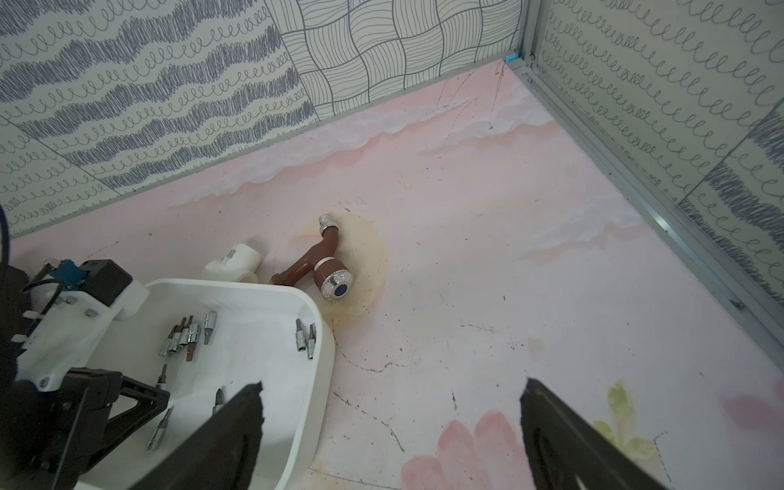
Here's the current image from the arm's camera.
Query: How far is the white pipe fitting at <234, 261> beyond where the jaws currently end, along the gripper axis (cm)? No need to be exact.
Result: 22
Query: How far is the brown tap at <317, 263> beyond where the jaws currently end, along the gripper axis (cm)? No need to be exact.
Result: 20
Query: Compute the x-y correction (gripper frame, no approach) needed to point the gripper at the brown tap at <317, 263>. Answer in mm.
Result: 82 to the left and 73 down
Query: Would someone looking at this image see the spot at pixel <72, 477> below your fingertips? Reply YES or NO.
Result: YES
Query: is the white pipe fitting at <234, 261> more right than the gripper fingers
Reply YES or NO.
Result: NO
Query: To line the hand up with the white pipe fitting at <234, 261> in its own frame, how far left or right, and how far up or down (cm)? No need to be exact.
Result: 19 to the left and 8 down
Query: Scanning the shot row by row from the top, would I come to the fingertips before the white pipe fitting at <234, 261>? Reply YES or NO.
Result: NO
